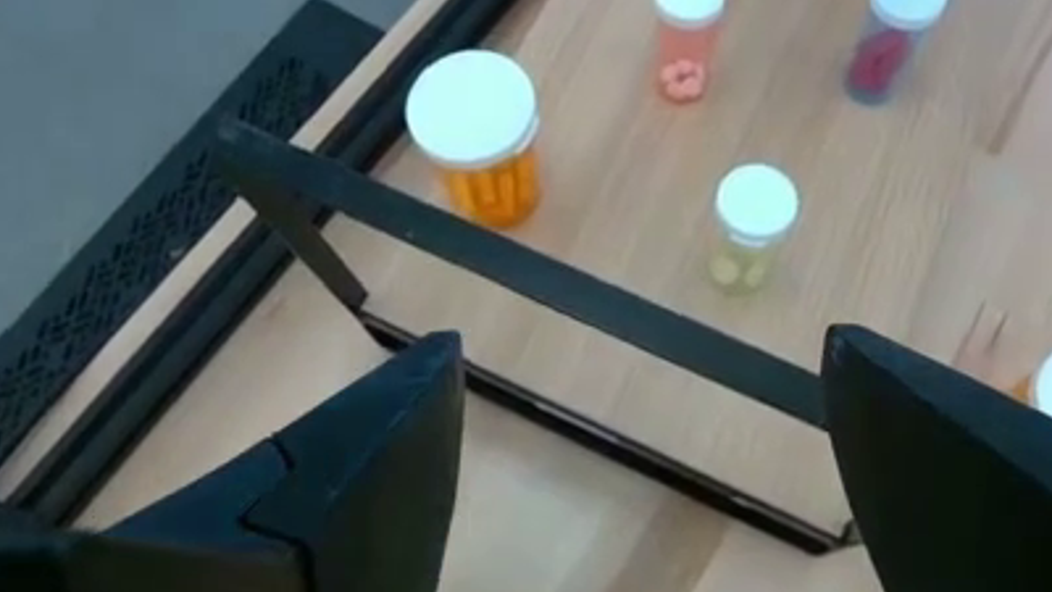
### If this photo were cropped to just its right half, would most of the bottle at (756, 201) survive the crop?
Yes

### Which way should the bottle at (756, 201) be pushed to move it toward the middle of the photo, left or right?
Left

